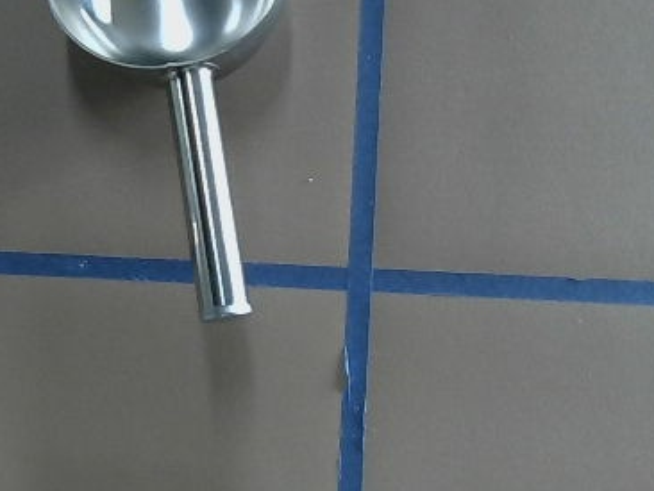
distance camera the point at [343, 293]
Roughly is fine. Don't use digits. fourteen inches
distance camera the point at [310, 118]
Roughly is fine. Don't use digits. fourteen inches
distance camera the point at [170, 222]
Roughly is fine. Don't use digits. fourteen inches
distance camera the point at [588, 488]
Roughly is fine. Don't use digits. fourteen inches
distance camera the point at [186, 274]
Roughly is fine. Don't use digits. fourteen inches
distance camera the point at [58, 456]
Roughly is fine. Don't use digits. thirteen inches
